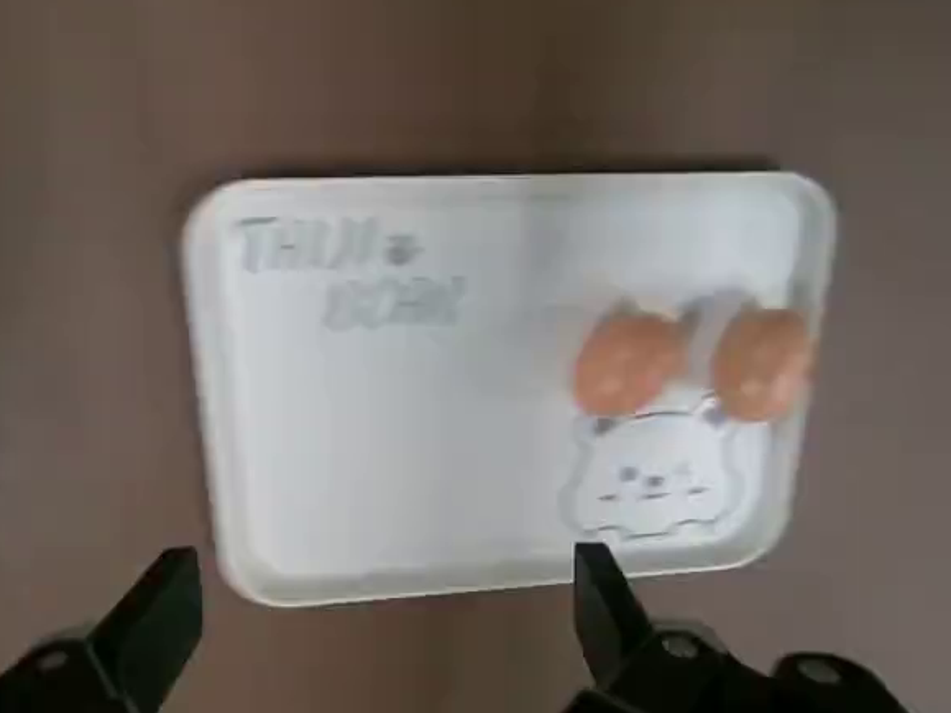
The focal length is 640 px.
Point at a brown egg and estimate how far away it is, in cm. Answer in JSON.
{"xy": [762, 358], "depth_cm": 30.9}
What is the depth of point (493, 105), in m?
0.287
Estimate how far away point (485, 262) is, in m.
0.306
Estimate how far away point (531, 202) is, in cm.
30.0
